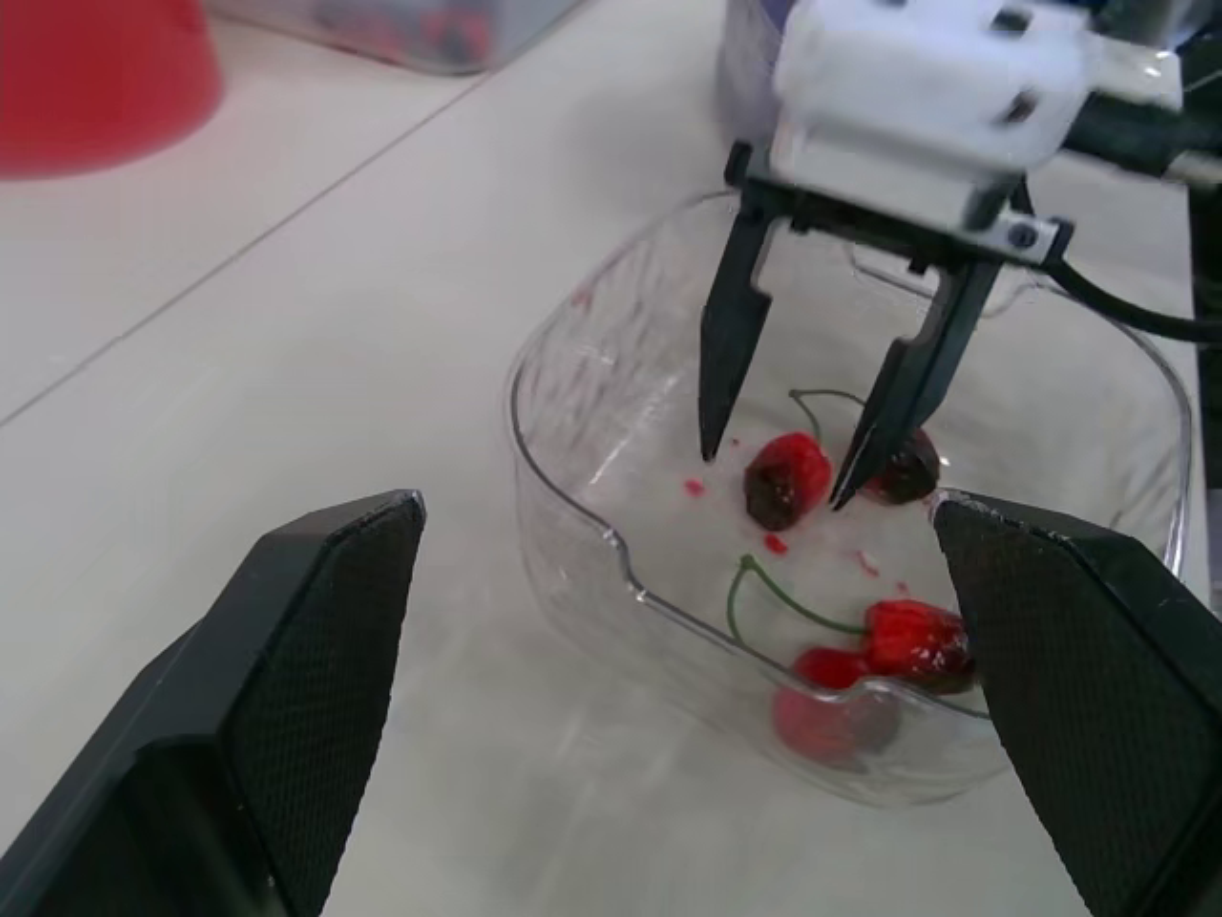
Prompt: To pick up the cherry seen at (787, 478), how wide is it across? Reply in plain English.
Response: Approximately 3.0 centimeters.

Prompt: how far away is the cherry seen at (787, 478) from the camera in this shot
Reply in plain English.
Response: 23.4 centimeters or so.

